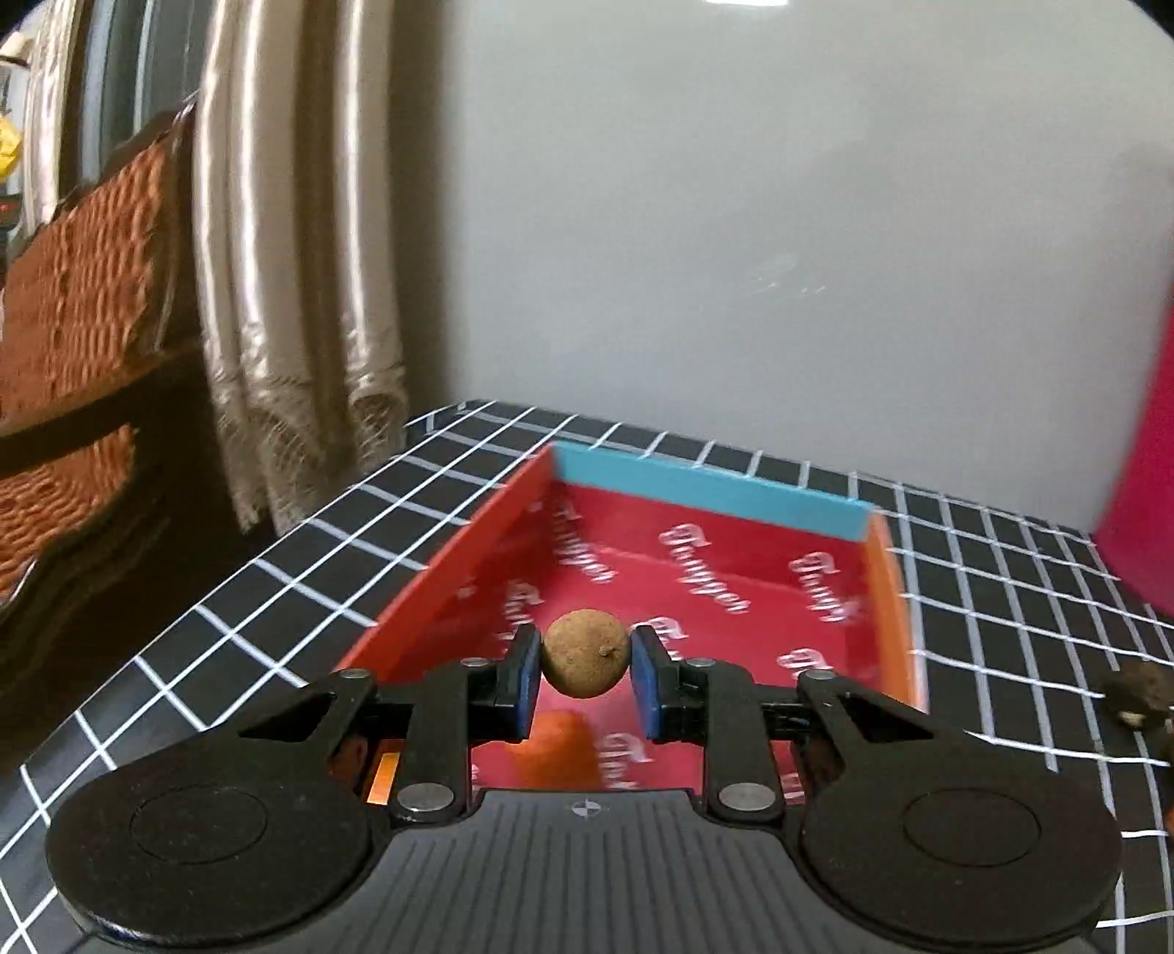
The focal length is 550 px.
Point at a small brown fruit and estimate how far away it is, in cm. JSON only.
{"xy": [585, 655], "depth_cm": 12.4}
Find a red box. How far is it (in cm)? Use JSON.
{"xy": [720, 500], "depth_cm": 26.7}
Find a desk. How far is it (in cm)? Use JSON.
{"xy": [279, 580], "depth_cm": 26.4}
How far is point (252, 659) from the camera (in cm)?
21.4
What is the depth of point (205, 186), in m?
0.351
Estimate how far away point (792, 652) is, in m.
0.235
